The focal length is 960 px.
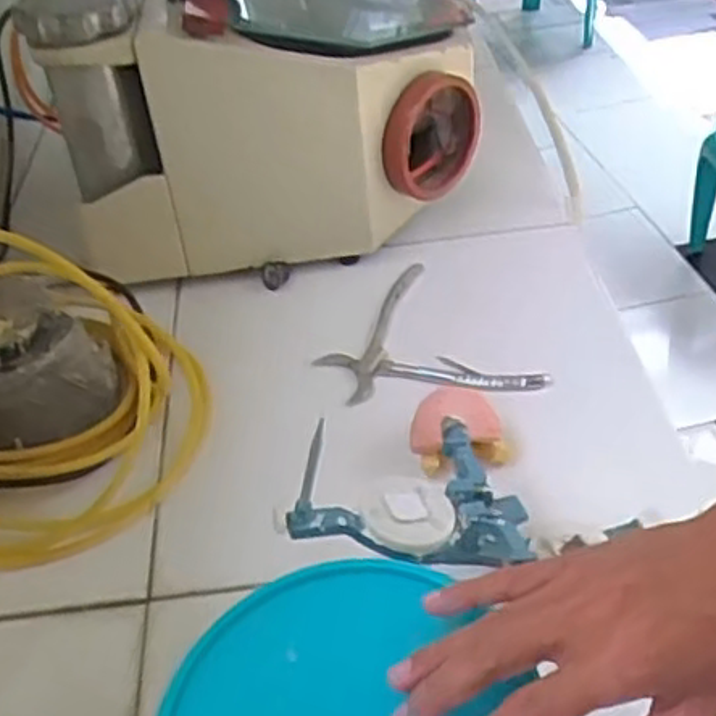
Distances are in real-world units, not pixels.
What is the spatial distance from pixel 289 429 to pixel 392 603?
1.085ft

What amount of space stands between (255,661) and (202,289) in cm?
52.7

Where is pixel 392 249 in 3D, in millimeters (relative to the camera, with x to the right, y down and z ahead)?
(34, -105, 937)

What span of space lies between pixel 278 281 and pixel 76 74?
252 mm

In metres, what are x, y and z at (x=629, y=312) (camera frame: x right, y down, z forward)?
(0.599, -0.101, 2.129)

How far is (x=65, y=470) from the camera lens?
2.350 feet

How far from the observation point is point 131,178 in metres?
0.86

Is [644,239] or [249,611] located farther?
[644,239]

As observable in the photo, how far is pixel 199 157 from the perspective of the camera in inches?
33.47

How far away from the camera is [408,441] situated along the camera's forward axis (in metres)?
0.72

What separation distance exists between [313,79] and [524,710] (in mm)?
587

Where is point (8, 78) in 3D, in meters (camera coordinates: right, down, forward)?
(-0.354, -0.283, 0.982)

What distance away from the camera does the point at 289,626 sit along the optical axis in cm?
44.0

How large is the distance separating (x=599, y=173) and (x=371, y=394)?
2074mm

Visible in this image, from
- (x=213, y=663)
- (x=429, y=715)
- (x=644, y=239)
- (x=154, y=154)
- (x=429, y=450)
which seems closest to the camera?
(x=429, y=715)

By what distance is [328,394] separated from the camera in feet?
2.59

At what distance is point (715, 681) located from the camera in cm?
36.7

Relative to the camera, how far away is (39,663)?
61.3 cm

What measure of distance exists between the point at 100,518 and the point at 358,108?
0.40 meters

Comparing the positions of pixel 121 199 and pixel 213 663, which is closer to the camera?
pixel 213 663

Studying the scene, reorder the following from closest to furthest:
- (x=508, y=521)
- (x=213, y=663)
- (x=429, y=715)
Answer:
(x=429, y=715)
(x=213, y=663)
(x=508, y=521)

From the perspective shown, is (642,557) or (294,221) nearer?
(642,557)

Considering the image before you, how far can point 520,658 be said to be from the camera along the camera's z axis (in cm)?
37.0
